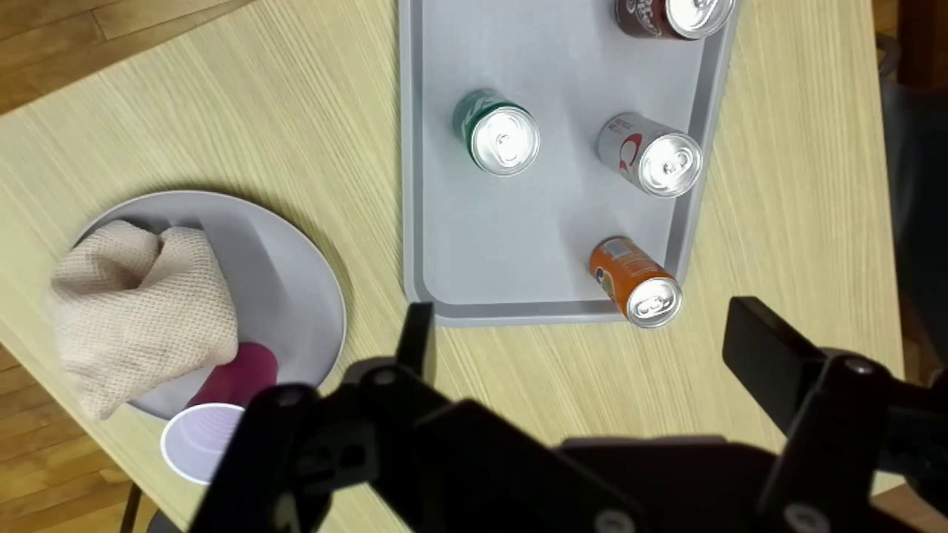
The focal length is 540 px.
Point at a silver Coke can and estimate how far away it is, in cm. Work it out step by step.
Location: (622, 144)
Opposite edges: (637, 187), (661, 124)
Size in the image = √((661 − 637)² + (187 − 124)²) = 67 px
Actual size ≈ 5.5 cm
Depth = focal length × actual size / size in the image = 540 × 5.5 / 67 = 44.3 cm
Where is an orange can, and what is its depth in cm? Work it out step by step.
Location: (629, 277)
Opposite edges: (615, 303), (653, 260)
Size in the image = √((653 − 615)² + (303 − 260)²) = 57 px
Actual size ≈ 5.5 cm
Depth = focal length × actual size / size in the image = 540 × 5.5 / 57 = 52.1 cm
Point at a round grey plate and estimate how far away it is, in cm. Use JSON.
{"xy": [300, 296], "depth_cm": 55.2}
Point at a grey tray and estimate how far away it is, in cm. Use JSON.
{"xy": [518, 244], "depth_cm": 56.5}
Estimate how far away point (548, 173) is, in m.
0.540
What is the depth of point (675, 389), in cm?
67.4
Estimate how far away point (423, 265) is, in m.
0.558
